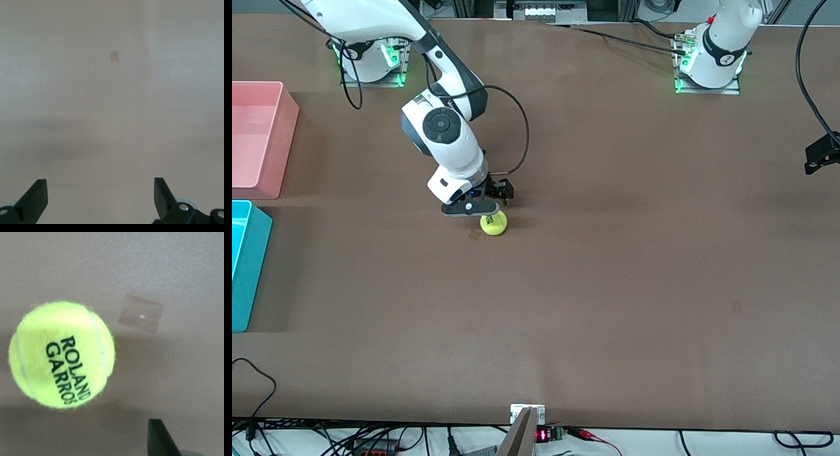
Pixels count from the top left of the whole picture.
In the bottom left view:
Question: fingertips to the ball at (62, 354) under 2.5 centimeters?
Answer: No

